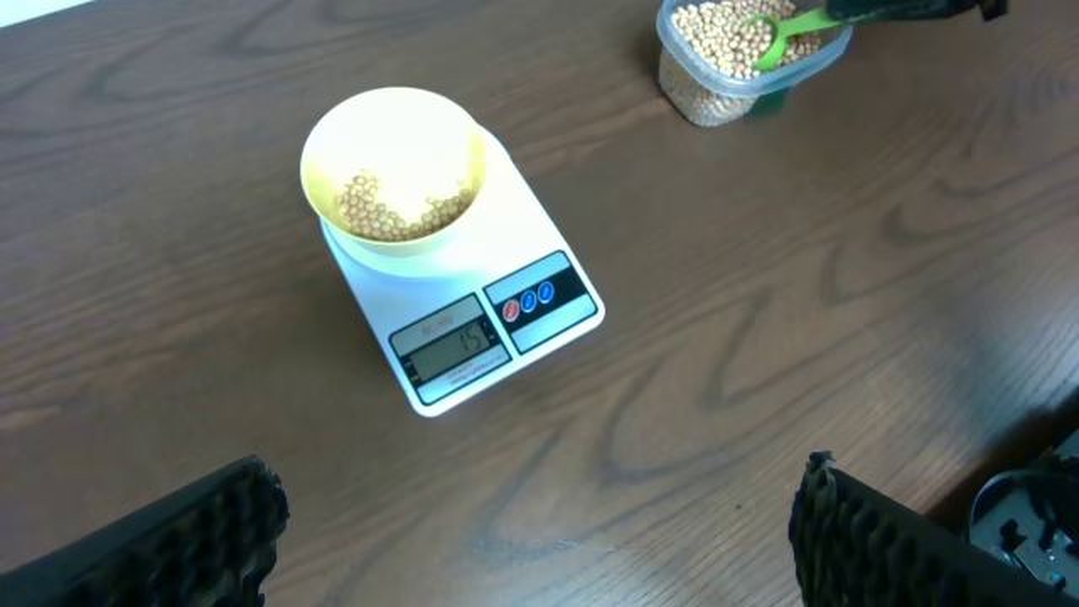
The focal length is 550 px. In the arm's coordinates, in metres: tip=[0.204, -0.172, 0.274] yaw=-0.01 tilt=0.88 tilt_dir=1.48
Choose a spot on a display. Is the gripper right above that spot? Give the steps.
Display: pixel (459, 344)
Spot straight below the gripper: (498, 532)
Error right in the picture: about -0.032 m
Error up in the picture: about 0.118 m
Picture right, in the arm's axes = (cos(yaw), sin(yaw)) = (cos(-0.01), sin(-0.01)) = (1.000, -0.010)
Picture up, in the arm's axes = (-sin(yaw), cos(yaw)) = (0.010, 1.000)
Move = error right * picture right + error up * picture up = -0.032 * (1.000, -0.010) + 0.118 * (0.010, 1.000) = (-0.031, 0.118) m
Target = tip + move = (0.204, -0.172) + (-0.031, 0.118) = (0.173, -0.054) m
Distance to move = sqrt((-0.031)^2 + 0.118^2) = 0.122 m
Lined up (within 0.02 m)? 0.122 >= 0.02, so no
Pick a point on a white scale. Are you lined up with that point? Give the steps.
White scale: pixel (474, 306)
Spot straight below the gripper: (498, 532)
Error right in the picture: about -0.023 m
Error up in the picture: about 0.146 m
Picture right, in the arm's axes = (cos(yaw), sin(yaw)) = (cos(-0.01), sin(-0.01)) = (1.000, -0.010)
Picture up, in the arm's axes = (-sin(yaw), cos(yaw)) = (0.010, 1.000)
Move = error right * picture right + error up * picture up = -0.023 * (1.000, -0.010) + 0.146 * (0.010, 1.000) = (-0.022, 0.146) m
Target = tip + move = (0.204, -0.172) + (-0.022, 0.146) = (0.182, -0.026) m
Distance to move = sqrt((-0.022)^2 + 0.146^2) = 0.148 m
Lined up (within 0.02 m)? 0.148 >= 0.02, so no
